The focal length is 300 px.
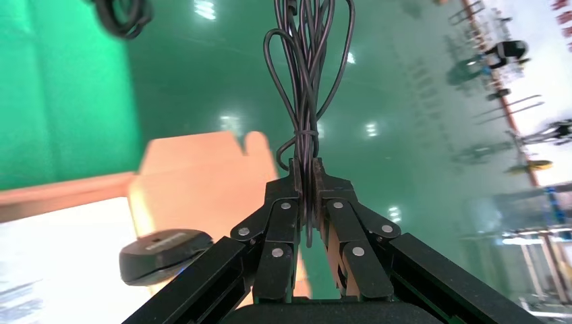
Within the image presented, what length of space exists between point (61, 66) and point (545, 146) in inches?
149.80

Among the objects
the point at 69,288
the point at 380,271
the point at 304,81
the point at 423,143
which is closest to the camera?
the point at 380,271

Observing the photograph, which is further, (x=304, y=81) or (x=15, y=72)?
(x=15, y=72)

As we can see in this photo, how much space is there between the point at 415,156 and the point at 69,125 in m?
1.19

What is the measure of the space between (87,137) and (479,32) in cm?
395.4

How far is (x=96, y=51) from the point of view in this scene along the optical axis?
1.483 feet

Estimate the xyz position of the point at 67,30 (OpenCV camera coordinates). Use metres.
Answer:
(-0.327, -0.200, 0.431)

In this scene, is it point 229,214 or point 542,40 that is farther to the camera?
point 542,40

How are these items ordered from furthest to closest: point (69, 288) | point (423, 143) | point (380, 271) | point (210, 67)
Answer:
point (423, 143) > point (210, 67) > point (69, 288) > point (380, 271)

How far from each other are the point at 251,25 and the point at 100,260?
0.61m

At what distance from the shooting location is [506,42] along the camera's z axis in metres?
3.07

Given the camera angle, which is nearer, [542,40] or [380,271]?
[380,271]

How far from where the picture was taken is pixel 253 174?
1.703 feet

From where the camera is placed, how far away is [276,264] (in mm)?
84

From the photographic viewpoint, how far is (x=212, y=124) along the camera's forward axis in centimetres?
56.7

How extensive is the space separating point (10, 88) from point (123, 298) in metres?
0.30

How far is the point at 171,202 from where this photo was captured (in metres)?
0.41

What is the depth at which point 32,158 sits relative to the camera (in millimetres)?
363

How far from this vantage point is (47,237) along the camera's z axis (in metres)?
0.35

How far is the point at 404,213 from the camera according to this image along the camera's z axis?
1.02m

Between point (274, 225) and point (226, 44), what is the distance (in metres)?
0.64

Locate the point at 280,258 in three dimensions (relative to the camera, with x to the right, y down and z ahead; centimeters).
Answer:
(-0.2, 2.8, 8.7)

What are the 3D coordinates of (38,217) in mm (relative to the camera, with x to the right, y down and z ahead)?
(-299, 62, 348)
